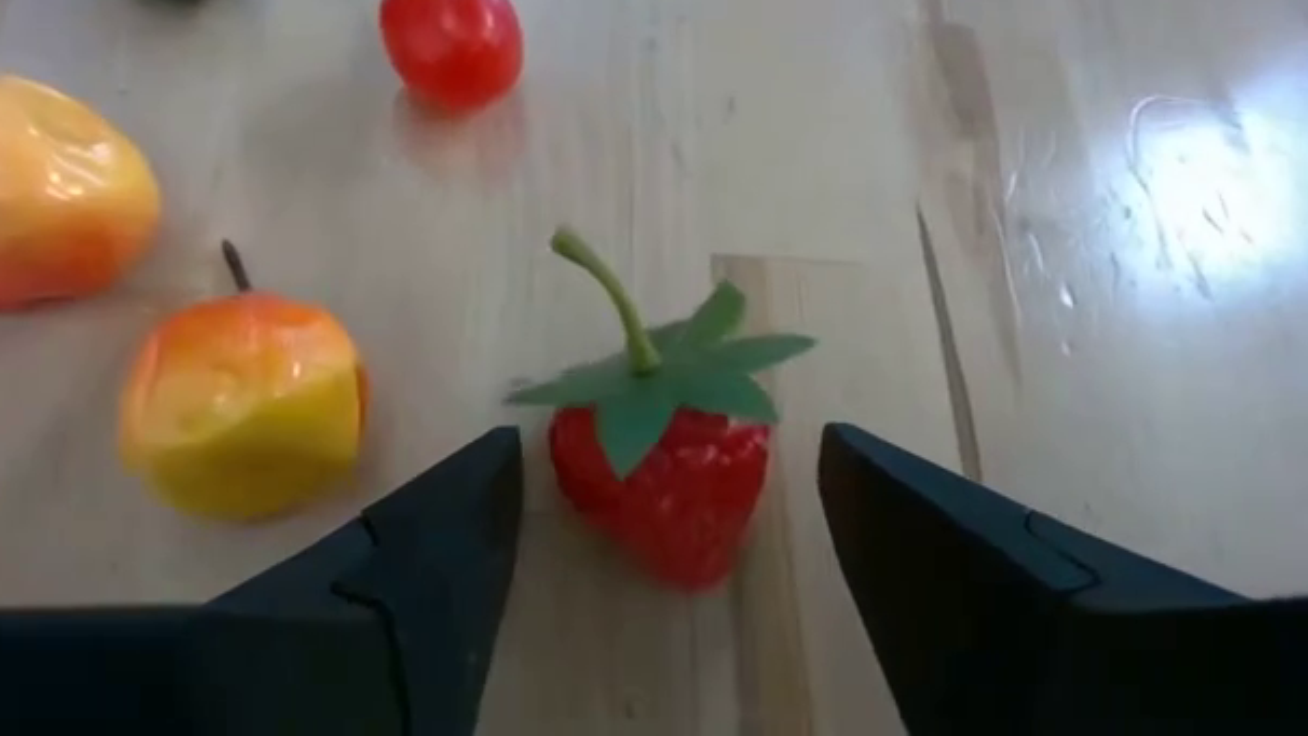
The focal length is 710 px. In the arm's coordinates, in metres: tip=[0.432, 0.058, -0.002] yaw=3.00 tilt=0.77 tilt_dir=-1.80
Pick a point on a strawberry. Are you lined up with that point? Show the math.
Strawberry: at (657, 460)
Spot straight below the gripper: (688, 462)
Offset right in the picture ≈ -0.007 m
Offset up in the picture ≈ -0.005 m
Picture right, in the arm's axes = (cos(yaw), sin(yaw)) = (cos(3.00), sin(3.00)) = (-0.990, 0.141)
Picture up, in the arm's axes = (-sin(yaw), cos(yaw)) = (-0.141, -0.990)
Move = offset right × picture right + offset up × picture up = -0.007 × (-0.990, 0.141) + (-0.005) × (-0.141, -0.990) = (0.008, 0.004) m
Target = tip + move = (0.432, 0.058) + (0.008, 0.004) = (0.440, 0.062) m
Length of the move = √(0.008² + 0.004²) = 0.009 m
Lined up (within 0.02 m)? 0.009 < 0.02, so yes
